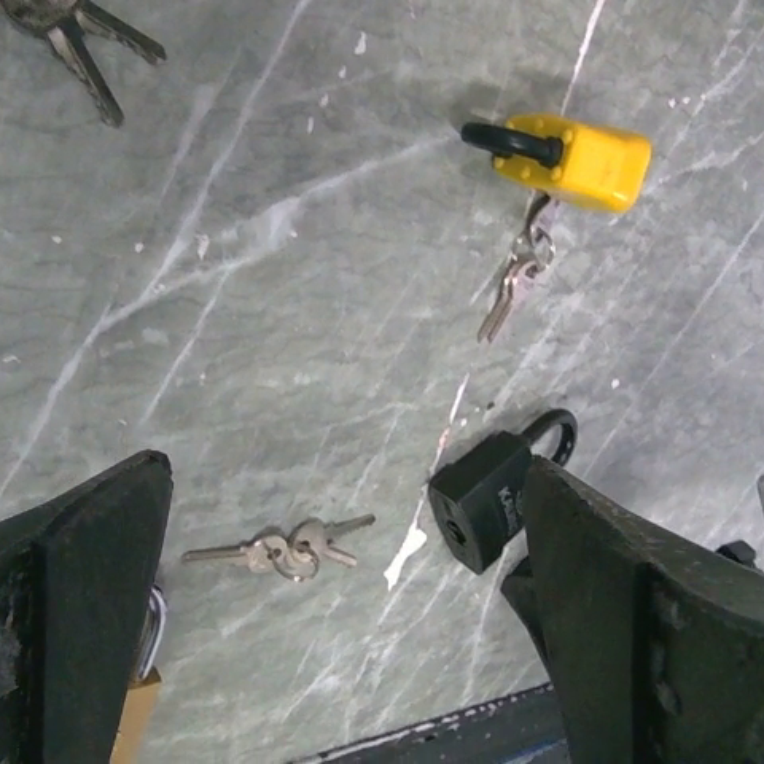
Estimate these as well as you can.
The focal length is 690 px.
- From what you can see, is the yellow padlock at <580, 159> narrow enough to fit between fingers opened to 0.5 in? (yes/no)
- no
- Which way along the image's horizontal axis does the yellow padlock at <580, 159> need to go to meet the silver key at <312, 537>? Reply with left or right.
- left
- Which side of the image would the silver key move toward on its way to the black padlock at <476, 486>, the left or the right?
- right
